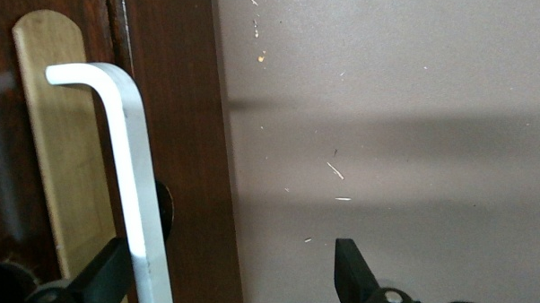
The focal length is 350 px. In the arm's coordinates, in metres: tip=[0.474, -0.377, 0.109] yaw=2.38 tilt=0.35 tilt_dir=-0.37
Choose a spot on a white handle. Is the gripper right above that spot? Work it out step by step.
White handle: at (137, 194)
Spot straight below the gripper: (290, 163)
Offset right in the picture ~ -0.024 m
Offset up in the picture ~ 0.039 m (as if seen from straight overhead; perspective puts the point's pixel below the landing spot)
Picture right, in the arm's axes = (cos(yaw), sin(yaw)) = (cos(2.38), sin(2.38)) = (-0.724, 0.690)
Picture up, in the arm's axes = (-sin(yaw), cos(yaw)) = (-0.690, -0.724)
Move = offset right * picture right + offset up * picture up = -0.024 * (-0.724, 0.690) + 0.039 * (-0.690, -0.724) = (-0.010, -0.045) m
Goal = tip + move = (0.474, -0.377) + (-0.010, -0.045) = (0.464, -0.422) m
Distance to move = sqrt((-0.010)**2 + (-0.045)**2) = 0.046 m
Lined up (within 0.02 m)? 0.046 >= 0.02, so no
